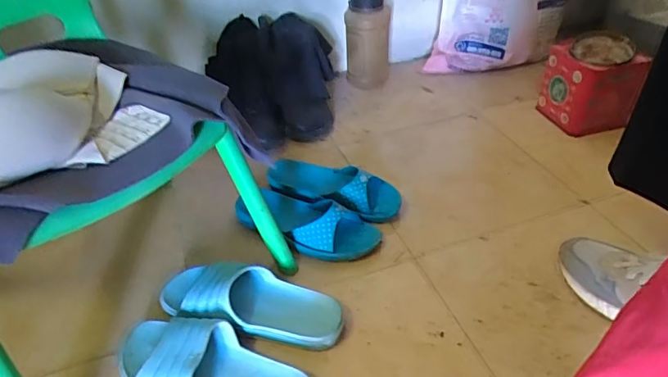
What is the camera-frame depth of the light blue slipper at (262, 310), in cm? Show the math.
Edges: (166, 283), (344, 326)
Physical size across the line of sight ≈ 22.1 cm
Size in pixels = √((344 − 166)² + (326 − 283)²) = 183 px
Focal length ≈ 480 px
Distance = focal length × physical size / size in pixels = 480 × 22.1 / 183 = 58.0 cm
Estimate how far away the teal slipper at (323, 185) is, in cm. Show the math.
Edges: (270, 168), (400, 211)
Physical size across the line of sight ≈ 21.5 cm
Size in pixels = √((400 − 270)² + (211 − 168)²) = 137 px
Distance = focal length × physical size / size in pixels = 480 × 21.5 / 137 = 75.3 cm
